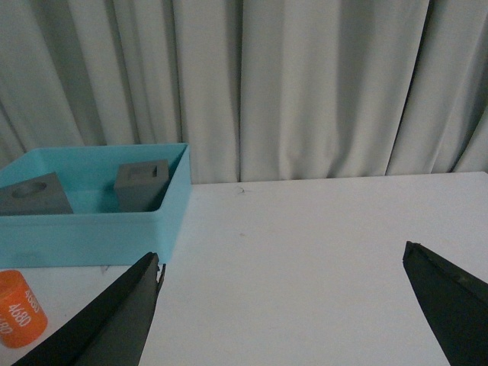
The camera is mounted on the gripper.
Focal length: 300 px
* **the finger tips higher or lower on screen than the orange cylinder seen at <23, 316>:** Higher
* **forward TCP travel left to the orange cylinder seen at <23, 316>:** 6 inches
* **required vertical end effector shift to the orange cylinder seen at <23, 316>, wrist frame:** 9 inches down
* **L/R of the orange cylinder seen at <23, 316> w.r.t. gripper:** Left
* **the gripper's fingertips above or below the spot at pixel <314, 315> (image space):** Above
